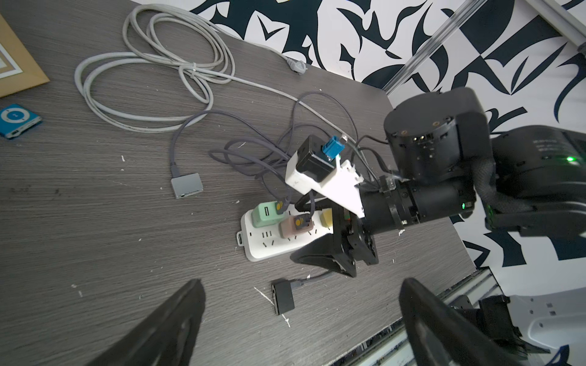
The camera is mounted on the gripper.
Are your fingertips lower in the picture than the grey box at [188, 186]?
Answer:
yes
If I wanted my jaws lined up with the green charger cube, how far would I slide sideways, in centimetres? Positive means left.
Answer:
4.7
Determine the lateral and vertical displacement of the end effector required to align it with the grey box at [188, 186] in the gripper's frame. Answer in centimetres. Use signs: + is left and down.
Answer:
17.2, 6.8
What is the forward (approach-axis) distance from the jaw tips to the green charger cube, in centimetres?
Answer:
17.5
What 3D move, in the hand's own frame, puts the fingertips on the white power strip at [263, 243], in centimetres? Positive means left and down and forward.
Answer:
5.3, 13.9, 17.4
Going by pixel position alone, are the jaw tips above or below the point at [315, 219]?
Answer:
below
